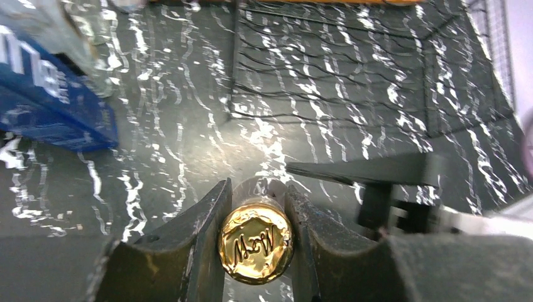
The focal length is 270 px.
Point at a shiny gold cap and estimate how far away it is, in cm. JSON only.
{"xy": [255, 245], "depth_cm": 10.0}
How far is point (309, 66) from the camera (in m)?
0.467
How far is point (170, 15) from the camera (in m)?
0.433
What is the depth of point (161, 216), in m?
0.389
